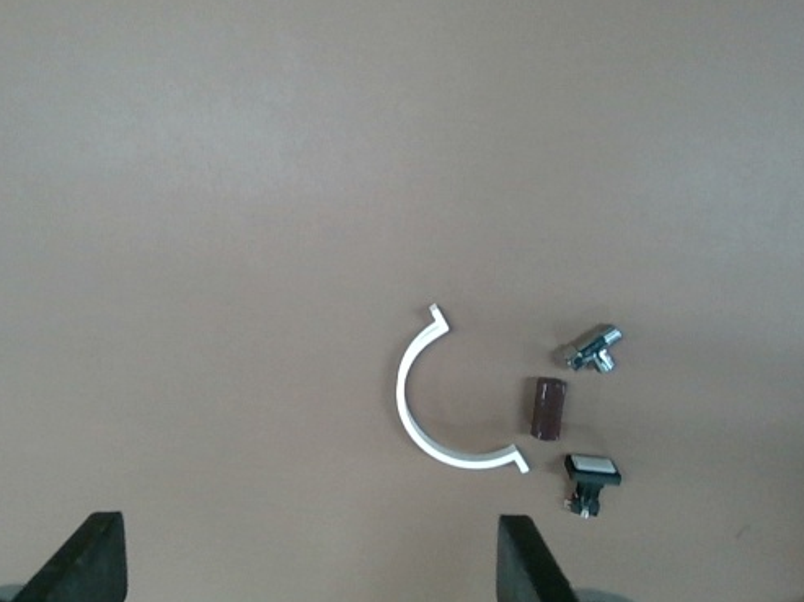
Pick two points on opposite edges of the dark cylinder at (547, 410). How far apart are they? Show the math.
Physical span ≈ 6.5 cm
Endpoints: (544, 440), (551, 378)
Apparent span = sqrt((551 - 544)^2 + (440 - 378)^2) = 62 px
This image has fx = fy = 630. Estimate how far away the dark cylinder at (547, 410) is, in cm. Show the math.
Depth = focal length * physical span / apparent span = 630 * 6.5 / 62 = 66.0 cm
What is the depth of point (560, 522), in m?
0.690
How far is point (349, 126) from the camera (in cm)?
64.7
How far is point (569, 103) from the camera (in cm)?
62.3
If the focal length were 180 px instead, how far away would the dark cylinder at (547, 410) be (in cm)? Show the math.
Depth = focal length * physical span / apparent span = 180 * 6.5 / 62 = 18.9 cm
